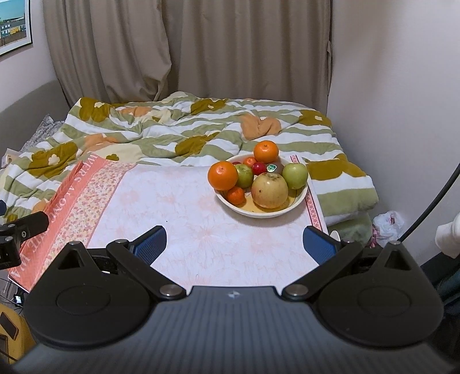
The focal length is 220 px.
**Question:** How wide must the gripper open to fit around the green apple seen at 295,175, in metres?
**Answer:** 0.053 metres

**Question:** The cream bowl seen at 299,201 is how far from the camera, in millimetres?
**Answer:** 394 millimetres

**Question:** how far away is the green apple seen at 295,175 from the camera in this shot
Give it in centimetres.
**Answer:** 41.5 centimetres

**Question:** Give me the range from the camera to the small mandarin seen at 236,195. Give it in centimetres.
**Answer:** 41.7 centimetres

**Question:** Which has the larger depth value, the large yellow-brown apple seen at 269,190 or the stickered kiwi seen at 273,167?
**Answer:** the stickered kiwi

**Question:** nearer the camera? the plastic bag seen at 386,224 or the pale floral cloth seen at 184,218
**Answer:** the pale floral cloth

